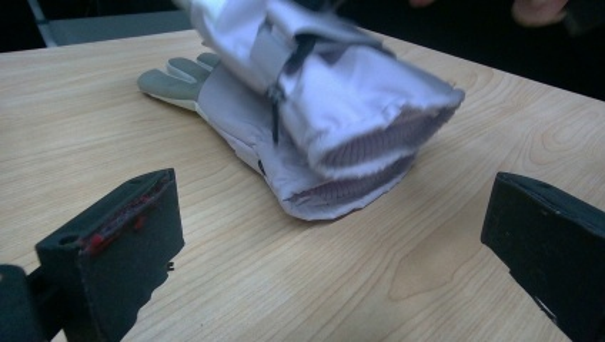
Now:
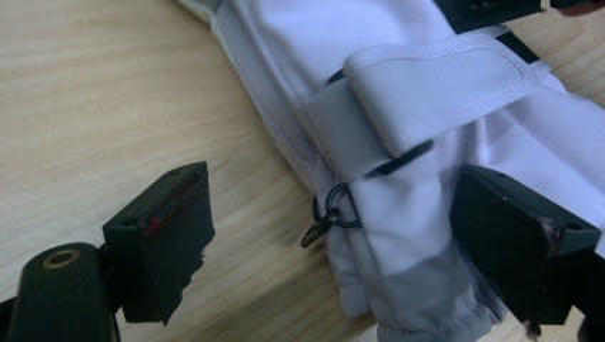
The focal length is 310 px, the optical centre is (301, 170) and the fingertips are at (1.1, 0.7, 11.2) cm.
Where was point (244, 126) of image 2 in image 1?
[217, 155]
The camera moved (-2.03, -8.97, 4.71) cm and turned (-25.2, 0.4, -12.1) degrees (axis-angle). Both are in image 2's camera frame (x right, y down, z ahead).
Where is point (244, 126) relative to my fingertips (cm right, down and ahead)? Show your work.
Same point in image 1: (217, 155)
Lens distortion: small
With the camera's turn undone = (217, 155) rotated by (25.2, -0.4, 12.1) degrees = (224, -15)
Disparity in y = -15 - 126 = -141 px
Pixels from centre = -15 - 170 = -185 px
Depth = (focal length × move down - pixels from centre × move ahead) / disparity = (310 × (-8.97) - (-185) × 4.71) / (-141) = (-2780.7 - (-871.35)) / (-141) = -1909.35 / (-141) = 13.5 cm
Right of the camera = (x - centre x) × depth / focal length = (244 - 301) × 13.5 / 310 = -2.5 cm
Down from the camera = (y - centre y) × depth / focal length = (126 - 170) × 13.5 / 310 = -1.9 cm
Offset = (right, down, depth) - fingertips = (-2.5, -1.9, 13.5) - (1.1, 0.7, 11.2) = (-3.6, -2.6, 2.3) cm
If I closed now, would that point be between the fingertips? no
